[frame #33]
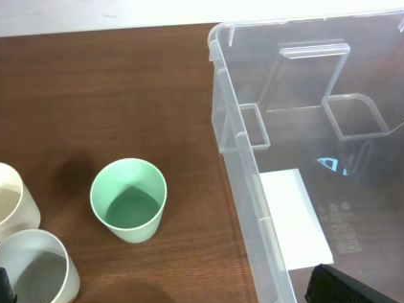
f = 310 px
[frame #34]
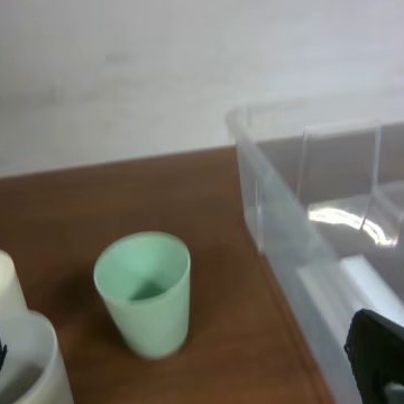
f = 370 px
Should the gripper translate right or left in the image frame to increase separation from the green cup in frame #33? Right
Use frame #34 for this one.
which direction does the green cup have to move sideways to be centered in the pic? Right
